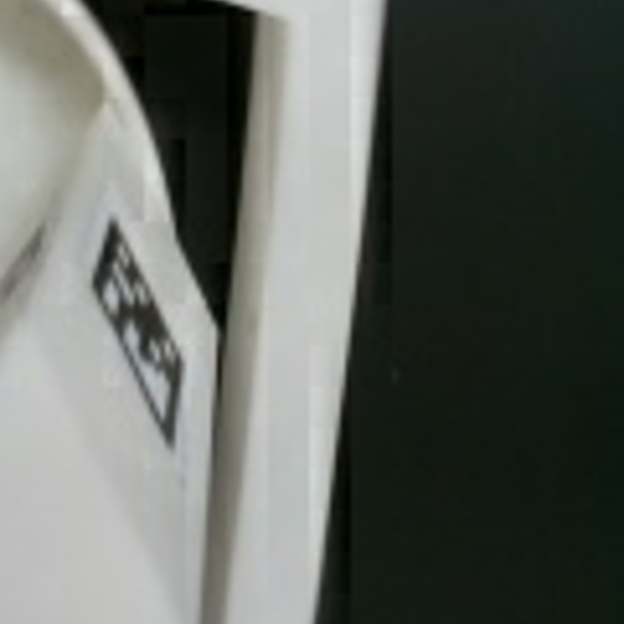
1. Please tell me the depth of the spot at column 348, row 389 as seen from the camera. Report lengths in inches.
about 8.5 in
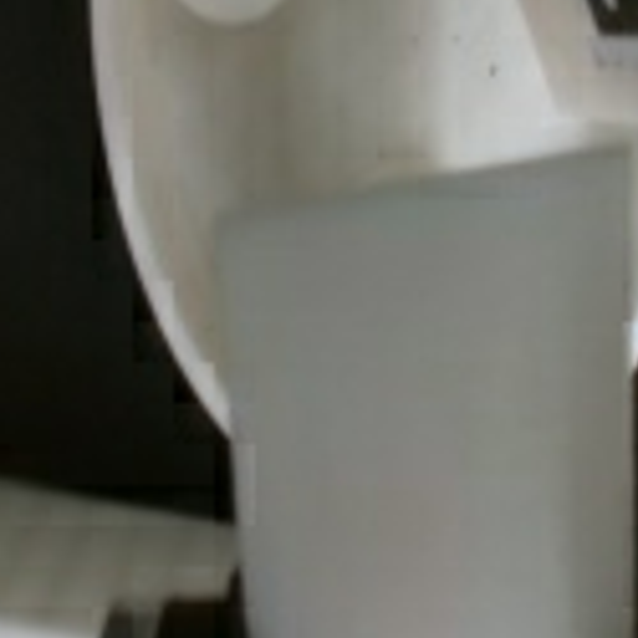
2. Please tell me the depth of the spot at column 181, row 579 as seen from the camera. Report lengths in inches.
about 6.3 in
